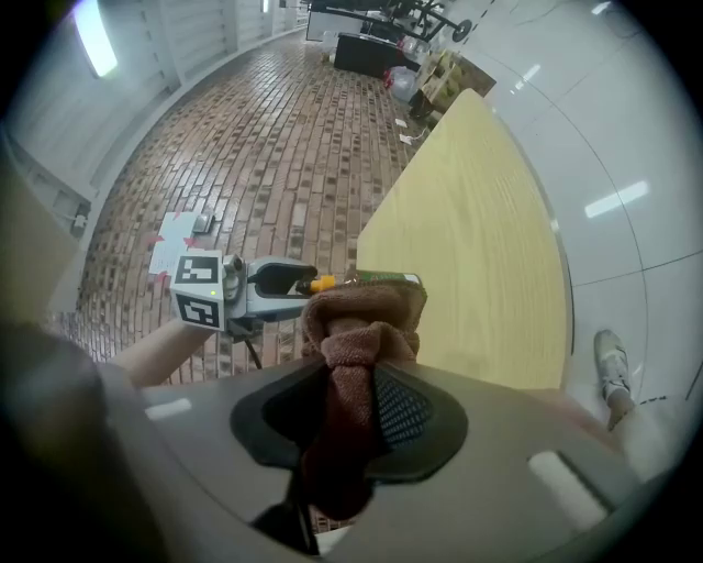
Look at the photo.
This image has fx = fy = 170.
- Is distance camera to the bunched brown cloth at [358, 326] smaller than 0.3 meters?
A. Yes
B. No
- A.
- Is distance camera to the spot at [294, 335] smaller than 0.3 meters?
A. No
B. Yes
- A.
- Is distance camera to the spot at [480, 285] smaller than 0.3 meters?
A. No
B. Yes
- B.
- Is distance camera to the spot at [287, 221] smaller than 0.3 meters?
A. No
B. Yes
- A.
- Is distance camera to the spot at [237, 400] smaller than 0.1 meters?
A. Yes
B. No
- A.
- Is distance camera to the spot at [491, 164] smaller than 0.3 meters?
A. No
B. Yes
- B.
